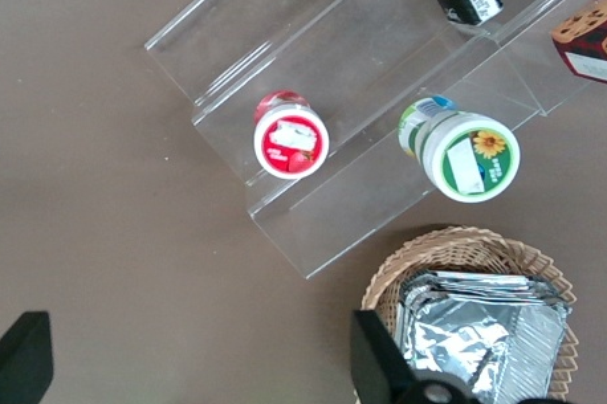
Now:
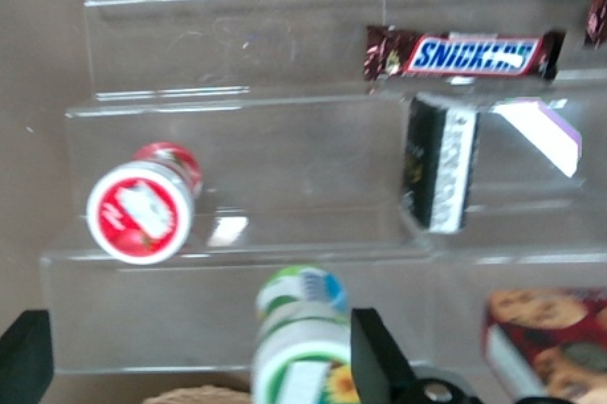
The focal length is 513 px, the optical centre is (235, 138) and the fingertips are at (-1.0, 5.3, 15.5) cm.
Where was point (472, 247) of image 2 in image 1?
[519, 12]
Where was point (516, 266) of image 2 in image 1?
[558, 2]
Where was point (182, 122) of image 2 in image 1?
[269, 74]
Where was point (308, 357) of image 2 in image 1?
[455, 141]
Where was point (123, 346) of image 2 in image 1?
[336, 234]
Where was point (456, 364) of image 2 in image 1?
[562, 95]
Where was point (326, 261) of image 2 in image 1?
[425, 92]
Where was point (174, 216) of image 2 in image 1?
[313, 128]
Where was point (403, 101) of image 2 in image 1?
out of view
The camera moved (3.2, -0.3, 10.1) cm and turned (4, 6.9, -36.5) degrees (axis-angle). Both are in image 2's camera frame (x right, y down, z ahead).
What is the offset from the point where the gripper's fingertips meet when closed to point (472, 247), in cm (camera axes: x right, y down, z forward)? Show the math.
Match in image 1: (519, 12)
Lens distortion: small
With the camera's turn undone = (519, 12) rotated by (-4, -6.9, 36.5) degrees = (453, 216)
Disparity in y = 216 - 247 = -31 px
Pixels from centre = 216 - 138 = 78 px
Depth = (focal length × move down - pixels from centre × move ahead) / disparity = (513 × (-0.3) - 78 × 10.1) / (-31) = (-153.9 - 787.8) / (-31) = -941.7 / (-31) = 30.4 cm
Right of the camera ≈ 14.2 cm
Down from the camera ≈ 6.5 cm
Offset = (right, down, depth) - fingertips = (14.2, 6.5, 30.4) - (-1.0, 5.3, 15.5) = (15.2, 1.2, 14.9) cm
If I closed now, would that point be between the fingertips? no
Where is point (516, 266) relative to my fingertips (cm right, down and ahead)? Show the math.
Match in image 1: (558, 2)
Lens distortion: small
With the camera's turn undone = (558, 2) rotated by (-4, -6.9, 36.5) degrees = (485, 229)
Disparity in y = 229 - 266 = -37 px
Pixels from centre = 229 - 138 = 91 px
Depth = (focal length × move down - pixels from centre × move ahead) / disparity = (513 × (-0.3) - 91 × 10.1) / (-37) = (-153.9 - 919.1) / (-37) = -1073 / (-37) = 29.0 cm
Right of the camera ≈ 16.1 cm
Down from the camera ≈ 7.3 cm
Offset = (right, down, depth) - fingertips = (16.1, 7.3, 29.0) - (-1.0, 5.3, 15.5) = (17.1, 2.0, 13.5) cm
If I closed now, would that point be between the fingertips? no
